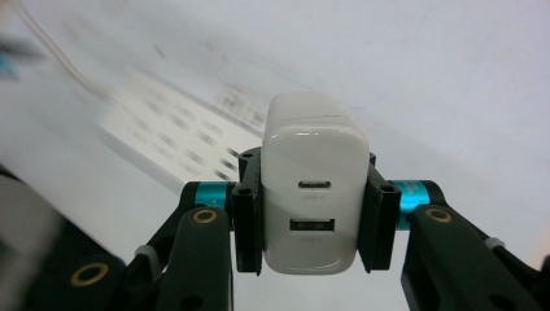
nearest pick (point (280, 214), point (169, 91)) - Point (280, 214).
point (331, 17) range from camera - 34.8 cm.
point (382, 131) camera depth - 31.5 cm.
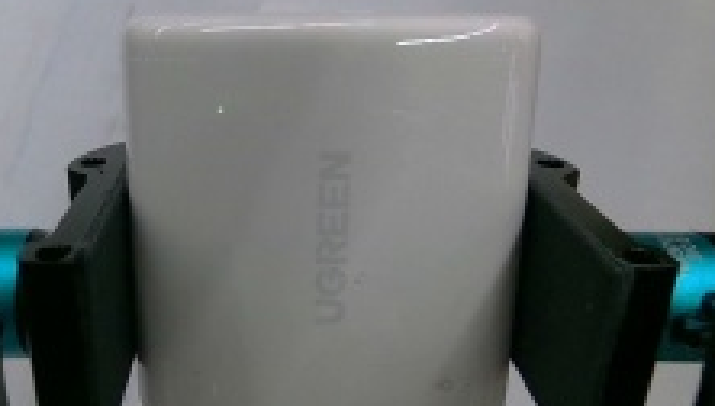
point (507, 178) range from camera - 8.7 cm.
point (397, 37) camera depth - 8.0 cm.
